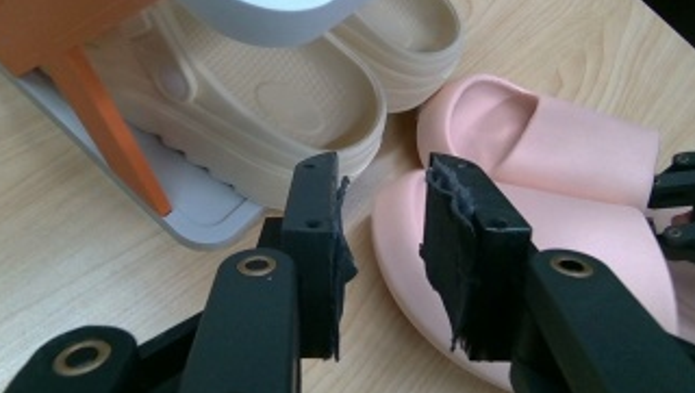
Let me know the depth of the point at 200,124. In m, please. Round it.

0.22m.

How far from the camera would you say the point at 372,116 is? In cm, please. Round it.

24cm.

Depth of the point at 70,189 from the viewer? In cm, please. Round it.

24cm.

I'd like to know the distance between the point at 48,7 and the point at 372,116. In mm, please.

143mm.

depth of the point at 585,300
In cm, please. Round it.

7cm.

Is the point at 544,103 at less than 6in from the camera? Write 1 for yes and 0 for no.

0

